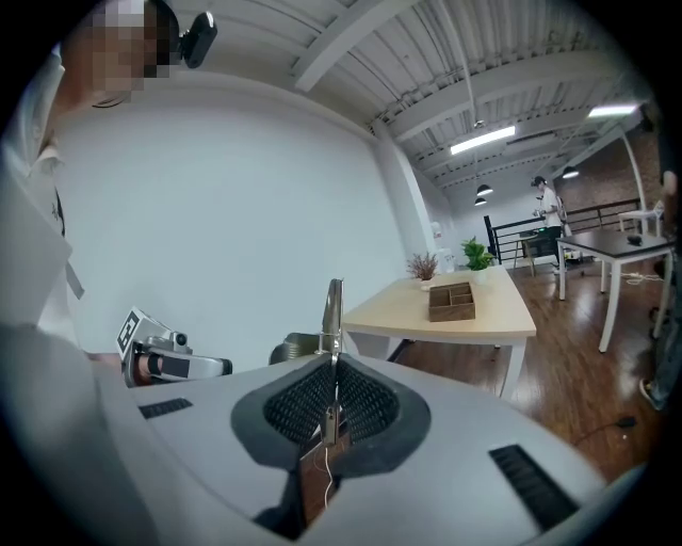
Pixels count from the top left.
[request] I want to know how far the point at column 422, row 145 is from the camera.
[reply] 98.8in.
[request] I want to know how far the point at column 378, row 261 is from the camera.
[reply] 59.1in.
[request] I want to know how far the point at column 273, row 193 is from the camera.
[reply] 34.1in.
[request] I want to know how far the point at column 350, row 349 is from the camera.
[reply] 42.0in.
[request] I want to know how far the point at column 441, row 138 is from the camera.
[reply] 88.8in.
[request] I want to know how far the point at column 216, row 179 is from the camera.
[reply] 25.5in.
